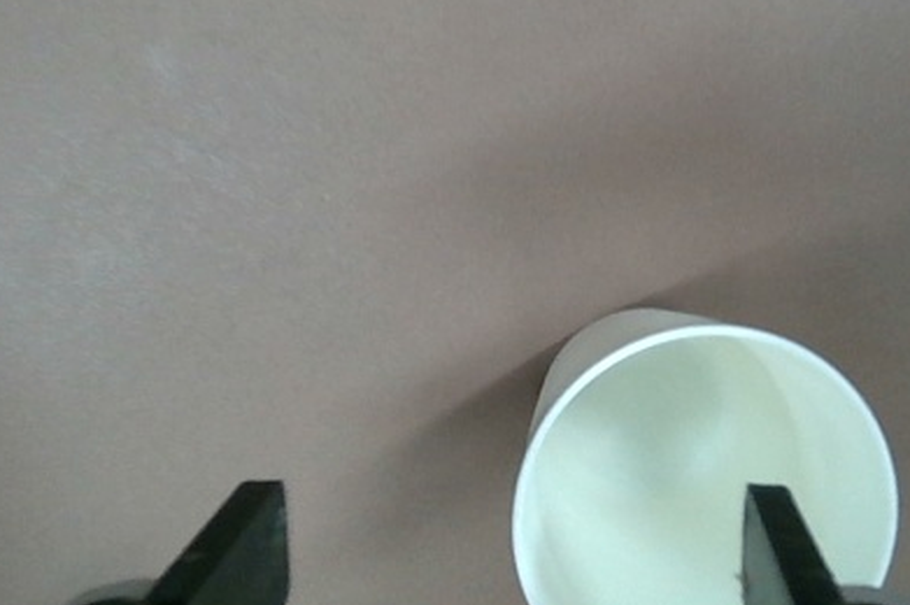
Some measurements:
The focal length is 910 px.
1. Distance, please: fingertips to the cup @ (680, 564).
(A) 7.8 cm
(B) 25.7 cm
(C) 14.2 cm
A
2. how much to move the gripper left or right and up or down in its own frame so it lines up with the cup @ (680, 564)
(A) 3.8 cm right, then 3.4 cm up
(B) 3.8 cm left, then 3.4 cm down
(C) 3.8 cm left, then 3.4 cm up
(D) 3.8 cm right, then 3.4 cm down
D
